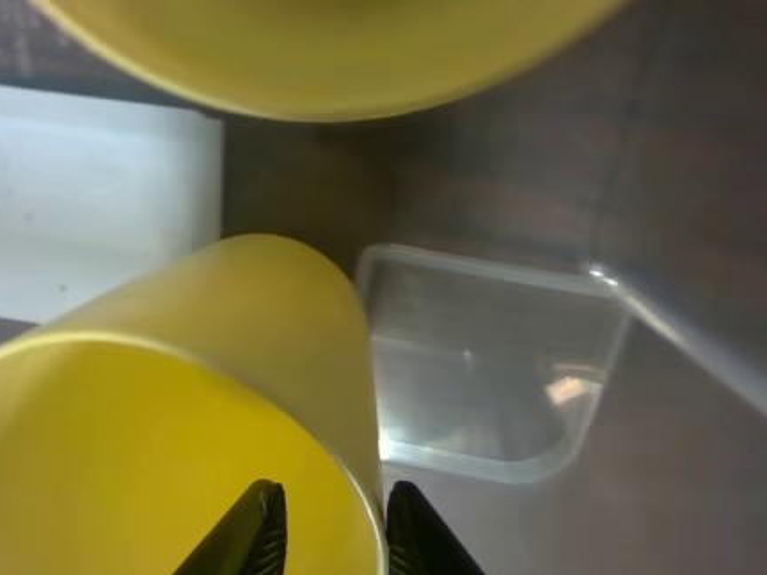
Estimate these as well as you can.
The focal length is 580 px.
**Question:** Does the robot need to move its hand up or down, as its camera sees things, to point at the yellow bowl at (398, 41)? Tell me briefly.
**Answer:** Head up to aim at the yellow bowl at (398, 41).

**Question:** need to line the fingers up with the yellow bowl at (398, 41), which way, left or right? Tell me briefly.
**Answer:** Should be right.

**Question:** From the camera, how far is the yellow bowl at (398, 41), in centimetres? Tell me briefly.
**Answer:** Looks like 13.5 centimeters.

